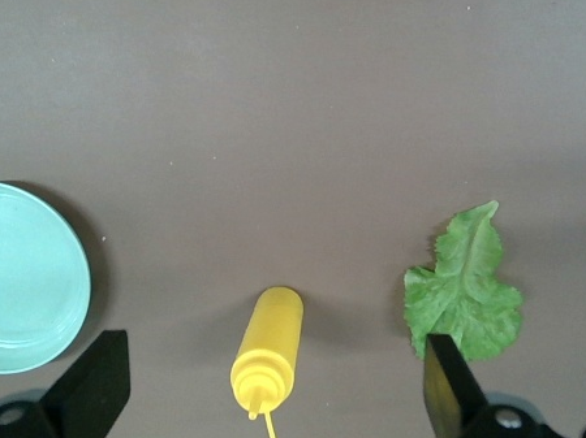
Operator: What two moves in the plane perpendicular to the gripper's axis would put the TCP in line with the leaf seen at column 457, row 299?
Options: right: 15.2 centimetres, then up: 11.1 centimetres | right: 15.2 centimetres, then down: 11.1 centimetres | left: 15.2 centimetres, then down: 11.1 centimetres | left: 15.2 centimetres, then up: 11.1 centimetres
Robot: right: 15.2 centimetres, then down: 11.1 centimetres
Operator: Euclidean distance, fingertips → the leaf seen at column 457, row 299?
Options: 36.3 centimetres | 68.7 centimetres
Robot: 36.3 centimetres
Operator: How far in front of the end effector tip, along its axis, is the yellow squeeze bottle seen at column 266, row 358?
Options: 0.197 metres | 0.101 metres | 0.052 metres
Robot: 0.197 metres
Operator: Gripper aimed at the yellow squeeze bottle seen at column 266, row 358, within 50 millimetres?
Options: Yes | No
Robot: No
